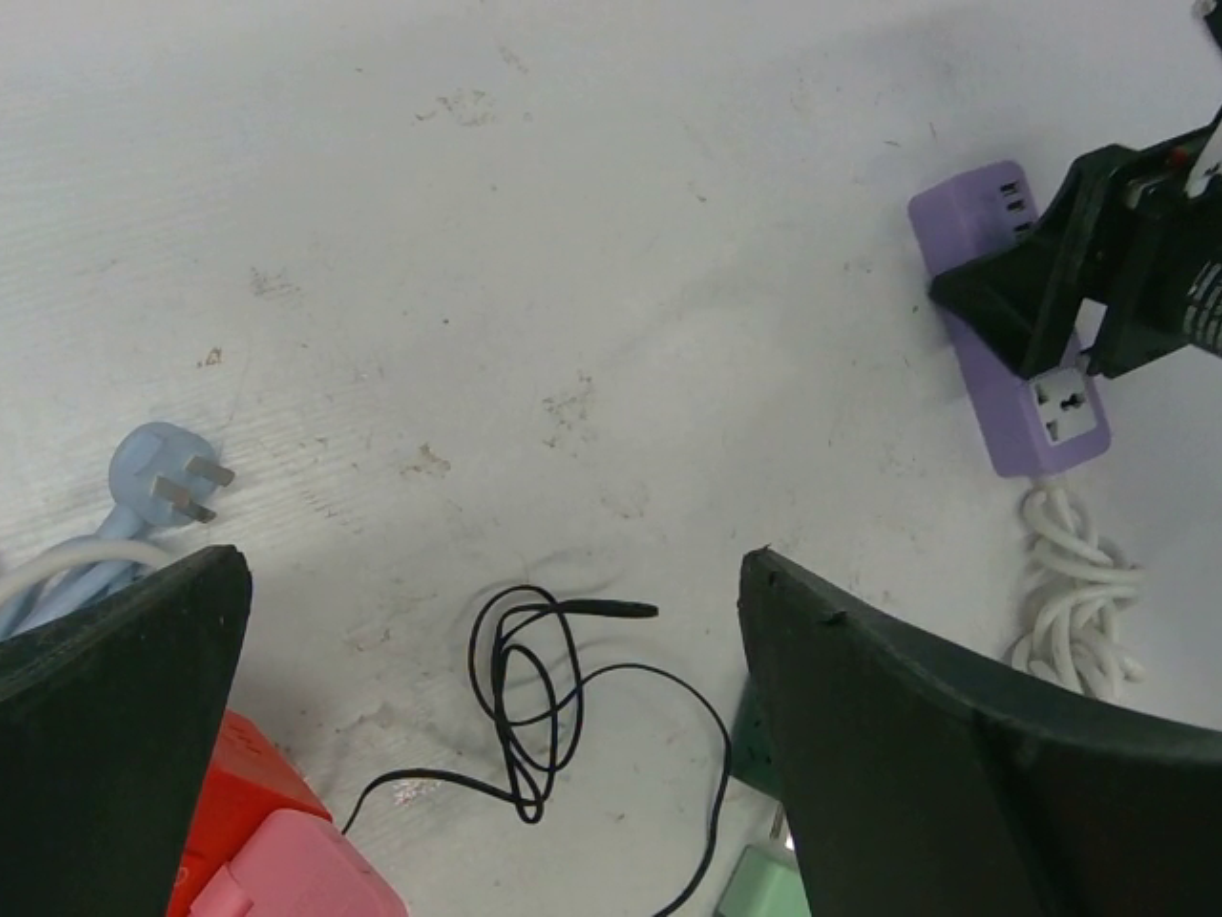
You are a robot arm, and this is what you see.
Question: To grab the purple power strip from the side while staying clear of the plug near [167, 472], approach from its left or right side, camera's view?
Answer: right

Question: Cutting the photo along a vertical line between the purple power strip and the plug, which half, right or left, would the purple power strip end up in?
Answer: right

